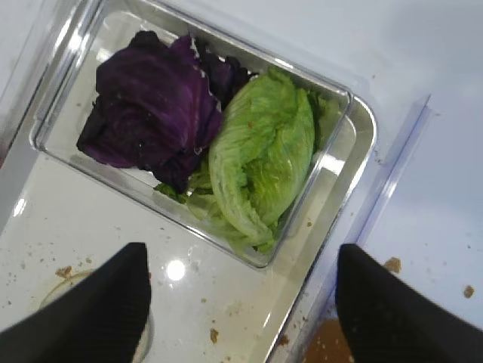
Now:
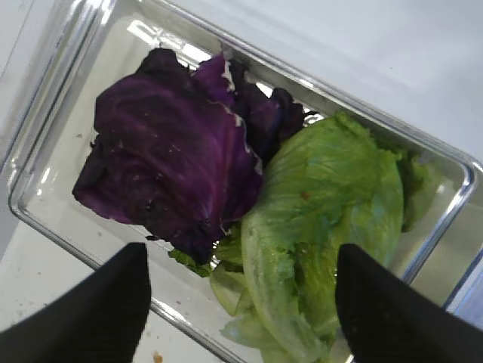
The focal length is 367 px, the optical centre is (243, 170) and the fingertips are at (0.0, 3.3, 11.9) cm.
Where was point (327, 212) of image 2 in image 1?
[266, 135]
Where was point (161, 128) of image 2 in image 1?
[149, 81]
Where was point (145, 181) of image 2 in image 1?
[137, 124]
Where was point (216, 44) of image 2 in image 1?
[184, 28]
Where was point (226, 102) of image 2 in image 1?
[193, 63]
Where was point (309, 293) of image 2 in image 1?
[258, 198]
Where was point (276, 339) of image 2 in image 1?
[236, 228]
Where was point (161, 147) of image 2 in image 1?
[149, 94]
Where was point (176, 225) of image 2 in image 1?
[161, 155]
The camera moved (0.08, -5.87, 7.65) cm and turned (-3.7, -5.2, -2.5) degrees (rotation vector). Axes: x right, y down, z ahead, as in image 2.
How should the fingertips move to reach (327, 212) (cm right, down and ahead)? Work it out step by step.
In image 1: (266, 135)
Lens distortion: small
Corrected for the turn = (266, 135) rotated by (3.7, 5.2, 2.5) degrees = (302, 112)
Disparity in y = 112 − 212 = -100 px
Pixels from centre = 112 − 170 = -58 px
Depth = (focal length × move down − pixels from centre × move ahead) ÷ disparity = (367 × (-5.87) − (-58) × 7.65) ÷ (-100) = (-2154.29 − (-443.7)) ÷ (-100) = -1710.59 ÷ (-100) = 17.1 cm
Right of the camera = (x − centre x) × depth ÷ focal length = (327 − 243) × 17.1 ÷ 367 = 3.9 cm
Down from the camera = (y − centre y) × depth ÷ focal length = (212 − 170) × 17.1 ÷ 367 = 2.0 cm
From the fingertips = (right, down, depth) − fingertips = (3.9, 2.0, 17.1) − (0.0, 3.3, 11.9) = (3.9, -1.3, 5.2) cm
Between the fingers? no
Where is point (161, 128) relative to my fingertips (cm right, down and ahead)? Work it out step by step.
In image 1: (149, 81)
Lens distortion: small
Corrected for the turn = (149, 81) rotated by (3.7, 5.2, 2.5) degrees = (187, 54)
Disparity in y = 54 − 128 = -74 px
Pixels from centre = 54 − 170 = -116 px
Depth = (focal length × move down − pixels from centre × move ahead) ÷ disparity = (367 × (-5.87) − (-116) × 7.65) ÷ (-74) = (-2154.29 − (-887.4)) ÷ (-74) = -1266.89 ÷ (-74) = 17.1 cm
Right of the camera = (x − centre x) × depth ÷ focal length = (161 − 243) × 17.1 ÷ 367 = -3.8 cm
Down from the camera = (y − centre y) × depth ÷ focal length = (128 − 170) × 17.1 ÷ 367 = -2.0 cm
From the fingertips = (right, down, depth) − fingertips = (-3.8, -2.0, 17.1) − (0.0, 3.3, 11.9) = (-3.8, -5.3, 5.2) cm
Between the fingers? no
